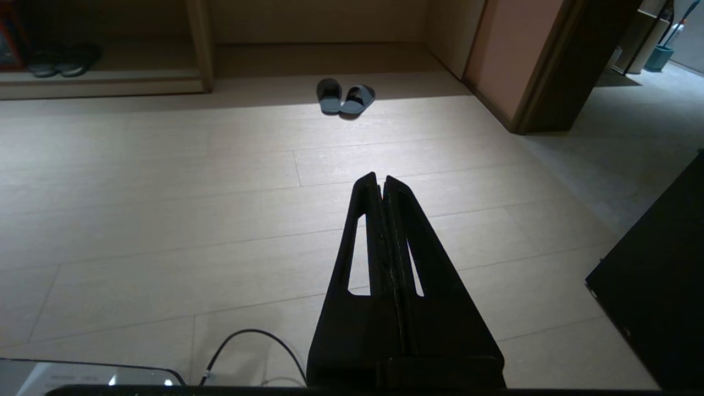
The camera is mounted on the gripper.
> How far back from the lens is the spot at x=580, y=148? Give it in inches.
Close to 54.9in.
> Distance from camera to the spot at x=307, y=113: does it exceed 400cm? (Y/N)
N
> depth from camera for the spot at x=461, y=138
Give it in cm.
Somewhere near 138.8cm.
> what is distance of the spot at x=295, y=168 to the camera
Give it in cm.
I'd estimate 117.6cm.
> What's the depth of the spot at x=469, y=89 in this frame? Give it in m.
Close to 1.709m.
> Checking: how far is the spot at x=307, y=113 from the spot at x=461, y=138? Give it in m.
Around 0.620m.
